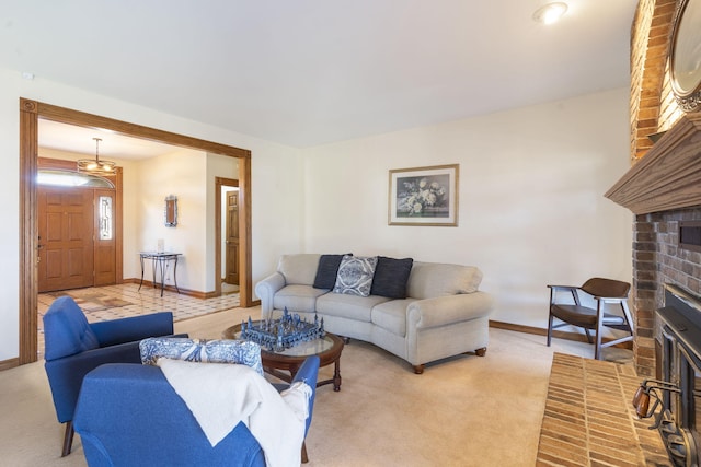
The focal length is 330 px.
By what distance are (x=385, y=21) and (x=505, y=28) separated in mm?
835

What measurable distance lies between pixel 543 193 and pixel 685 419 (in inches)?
111

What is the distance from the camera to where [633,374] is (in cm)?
210

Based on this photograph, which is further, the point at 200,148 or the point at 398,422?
the point at 200,148

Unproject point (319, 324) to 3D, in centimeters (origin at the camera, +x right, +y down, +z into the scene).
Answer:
(-26, 76, 279)

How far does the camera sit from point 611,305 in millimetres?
3365

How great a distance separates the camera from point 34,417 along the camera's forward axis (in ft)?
7.08

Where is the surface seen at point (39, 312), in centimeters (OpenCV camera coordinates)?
(-433, 110, 466)

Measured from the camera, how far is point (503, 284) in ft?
13.1

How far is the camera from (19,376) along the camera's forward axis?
8.94ft

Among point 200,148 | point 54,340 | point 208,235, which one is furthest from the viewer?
point 208,235

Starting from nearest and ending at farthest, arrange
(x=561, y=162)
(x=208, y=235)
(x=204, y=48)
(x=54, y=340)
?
(x=54, y=340) < (x=204, y=48) < (x=561, y=162) < (x=208, y=235)

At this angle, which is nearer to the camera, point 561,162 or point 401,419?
point 401,419

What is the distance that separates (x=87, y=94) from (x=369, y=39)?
9.65 ft

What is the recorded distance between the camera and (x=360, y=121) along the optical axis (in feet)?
14.4

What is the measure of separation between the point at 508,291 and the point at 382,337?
71.0 inches

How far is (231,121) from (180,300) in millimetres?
3137

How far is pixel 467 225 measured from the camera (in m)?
4.23

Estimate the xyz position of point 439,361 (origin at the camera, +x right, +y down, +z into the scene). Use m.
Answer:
(0.82, 1.17, 3.06)

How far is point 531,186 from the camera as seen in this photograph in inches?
150

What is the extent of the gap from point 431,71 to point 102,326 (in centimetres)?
317

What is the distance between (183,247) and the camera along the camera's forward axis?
6203 millimetres

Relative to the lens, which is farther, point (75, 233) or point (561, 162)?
point (75, 233)
